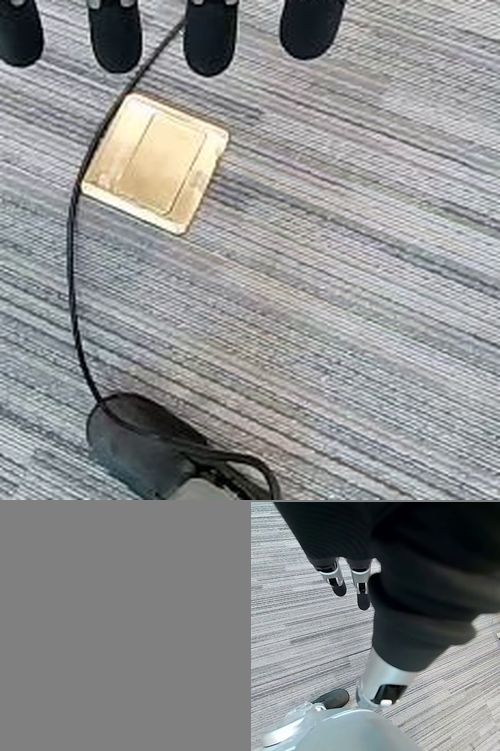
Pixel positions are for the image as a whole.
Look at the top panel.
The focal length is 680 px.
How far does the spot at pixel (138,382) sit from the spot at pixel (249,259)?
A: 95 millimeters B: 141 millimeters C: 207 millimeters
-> B: 141 millimeters
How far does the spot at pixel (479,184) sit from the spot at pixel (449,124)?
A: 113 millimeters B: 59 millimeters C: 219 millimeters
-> B: 59 millimeters
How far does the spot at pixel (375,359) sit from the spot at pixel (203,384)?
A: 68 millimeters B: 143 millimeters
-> B: 143 millimeters
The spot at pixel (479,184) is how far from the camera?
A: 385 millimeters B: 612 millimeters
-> B: 612 millimeters
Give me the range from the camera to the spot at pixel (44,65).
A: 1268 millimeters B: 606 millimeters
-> B: 606 millimeters
